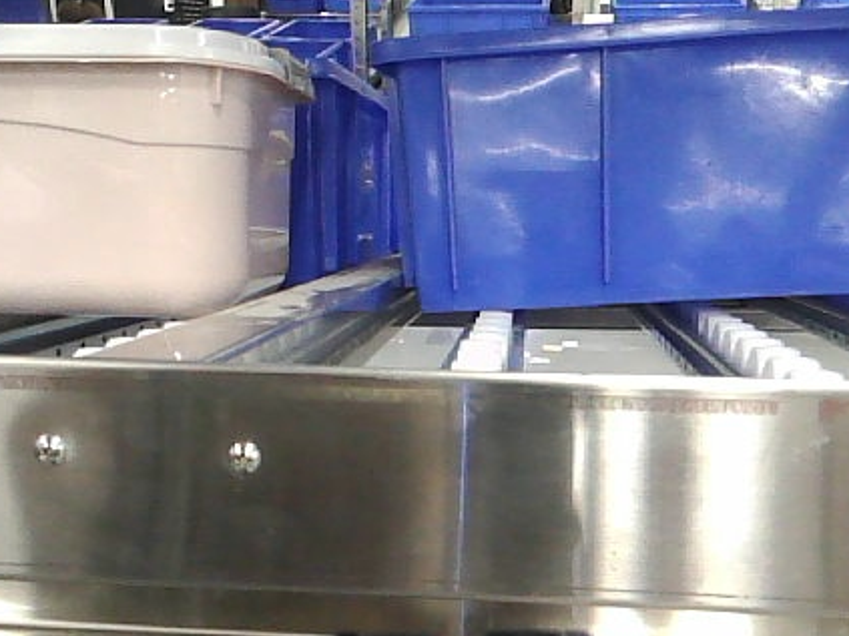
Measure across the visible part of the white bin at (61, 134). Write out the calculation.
Real size ≈ 15.2 cm
Edge pixels: (61, 25), (61, 313)
Size in the image = 313 − 25 = 288 px
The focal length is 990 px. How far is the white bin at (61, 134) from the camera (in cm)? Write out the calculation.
Depth = focal length × real size ÷ size in the image = 990 × 15.2 ÷ 288 = 52.2 cm
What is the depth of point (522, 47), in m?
0.594
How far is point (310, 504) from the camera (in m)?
0.287
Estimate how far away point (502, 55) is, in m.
0.597
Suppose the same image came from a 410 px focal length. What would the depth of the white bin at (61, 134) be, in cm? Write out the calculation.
Depth = focal length × real size ÷ size in the image = 410 × 15.2 ÷ 288 = 21.6 cm
